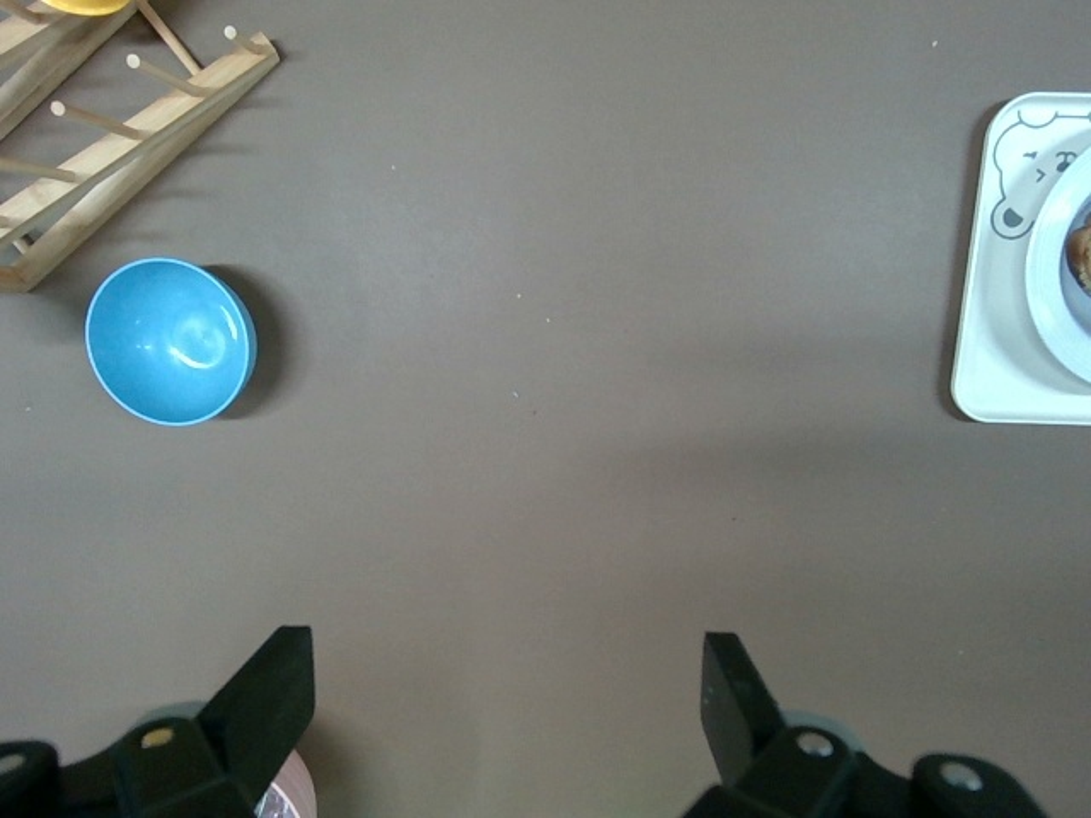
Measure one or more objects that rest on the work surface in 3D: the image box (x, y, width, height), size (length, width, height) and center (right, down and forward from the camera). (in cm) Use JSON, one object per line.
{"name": "blue bowl", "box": [85, 257, 171, 169], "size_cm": [12.9, 12.8, 5.1], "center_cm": [-31.0, -5.6, 55.9]}

